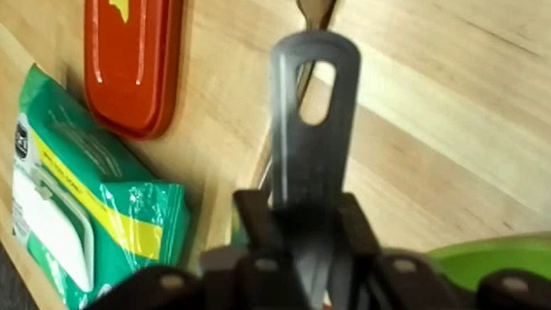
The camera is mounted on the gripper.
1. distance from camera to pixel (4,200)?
68.9 centimeters
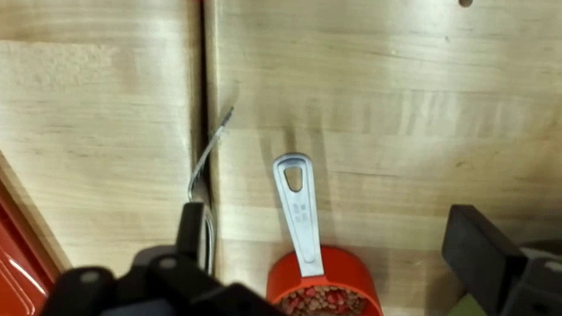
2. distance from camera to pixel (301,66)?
22.6 centimeters
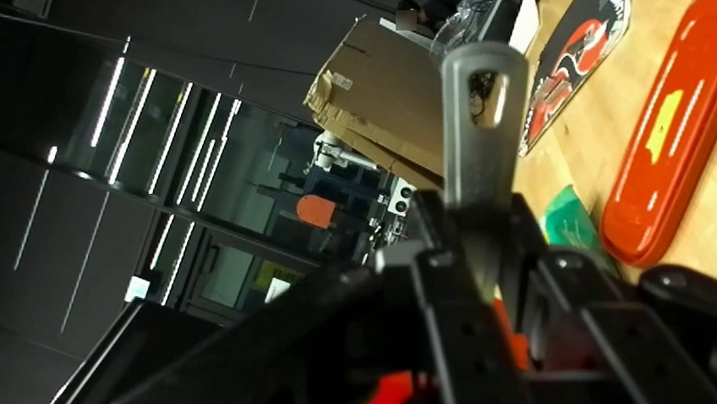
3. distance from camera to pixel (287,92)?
495.6 centimeters
